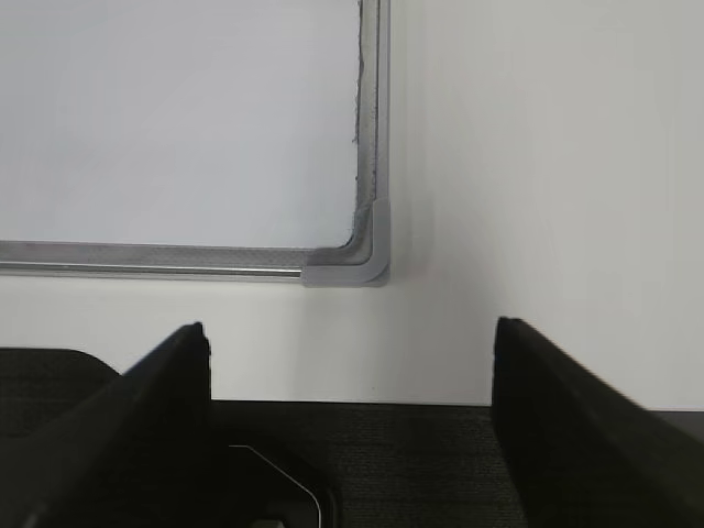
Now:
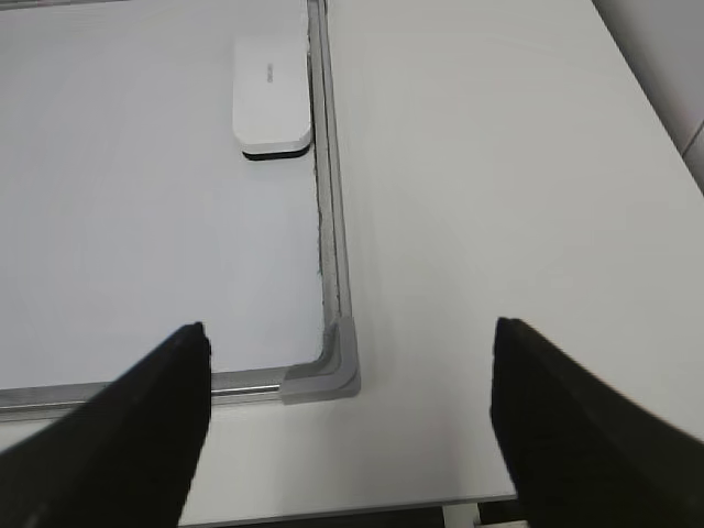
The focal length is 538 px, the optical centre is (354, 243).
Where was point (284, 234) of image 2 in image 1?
[316, 85]
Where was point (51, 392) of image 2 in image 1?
[52, 248]
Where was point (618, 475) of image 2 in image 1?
on the gripper
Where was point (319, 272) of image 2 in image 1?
[355, 140]
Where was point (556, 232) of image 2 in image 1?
[646, 114]
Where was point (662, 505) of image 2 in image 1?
on the gripper
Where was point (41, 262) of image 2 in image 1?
[30, 91]
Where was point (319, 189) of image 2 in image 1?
[363, 28]
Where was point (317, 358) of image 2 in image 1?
[345, 242]
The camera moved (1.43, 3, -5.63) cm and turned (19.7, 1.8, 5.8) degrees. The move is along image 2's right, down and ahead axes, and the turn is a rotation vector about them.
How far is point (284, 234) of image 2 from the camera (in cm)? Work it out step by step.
In image 1: (316, 85)
Lens distortion: small
With the camera's turn undone = (316, 85) rotated by (-19.7, -1.8, -5.8) degrees = (295, 279)
Parallax in y = 279 - 234 = 45 px
Pixels from centre = 279 - 243 = 36 px
Depth = (focal length * move down - pixels from centre * move ahead) / parallax = (538 * 3 - 36 * (-5.63)) / 45 = (1614 - (-202.68)) / 45 = 1816.68 / 45 = 40.4 cm
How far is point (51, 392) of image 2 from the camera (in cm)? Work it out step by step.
In image 1: (52, 248)
Lens distortion: small
With the camera's turn undone = (52, 248) rotated by (-19.7, -1.8, -5.8) degrees = (17, 479)
Parallax in y = 479 - 392 = 87 px
Pixels from centre = 479 - 243 = 236 px
Depth = (focal length * move down - pixels from centre * move ahead) / parallax = (538 * 3 - 236 * (-5.63)) / 87 = (1614 - (-1328.68)) / 87 = 2942.68 / 87 = 33.8 cm
